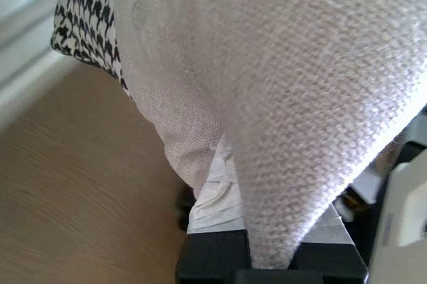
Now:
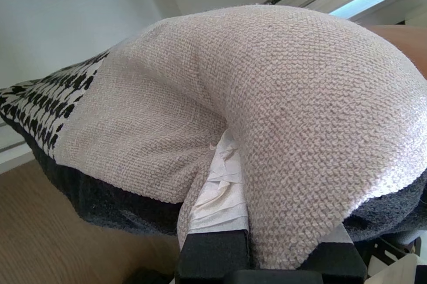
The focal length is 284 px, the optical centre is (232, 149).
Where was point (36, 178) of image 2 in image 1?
[45, 118]
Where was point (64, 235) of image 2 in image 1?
[99, 167]
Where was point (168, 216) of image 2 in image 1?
moved
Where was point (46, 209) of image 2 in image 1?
[70, 147]
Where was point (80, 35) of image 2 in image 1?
out of view
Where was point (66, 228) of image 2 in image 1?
[98, 161]
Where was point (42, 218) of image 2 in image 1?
[69, 156]
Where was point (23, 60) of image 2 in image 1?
out of view
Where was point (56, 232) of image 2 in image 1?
[90, 166]
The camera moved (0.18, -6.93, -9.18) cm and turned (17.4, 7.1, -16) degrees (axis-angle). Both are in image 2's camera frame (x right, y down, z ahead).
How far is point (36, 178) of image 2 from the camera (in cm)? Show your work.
Match in image 1: (45, 118)
Lens distortion: small
Without the rotation = (45, 118) rotated by (-17.4, -7.1, 16) degrees = (-1, 145)
Shift in x = -1 - 36 = -37 px
Pixels from centre = -1 - 232 = -233 px
Depth = (focal length * move right - pixels from centre * move ahead) / shift = (284 * 0.18 - (-233) * (-9.18)) / (-37) = (51.12 - 2138.94) / (-37) = -2087.82 / (-37) = 56.4 cm
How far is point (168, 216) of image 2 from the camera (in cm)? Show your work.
Match in image 1: it moved, so can't triangulate
Estimated depth ~ 12.3 cm
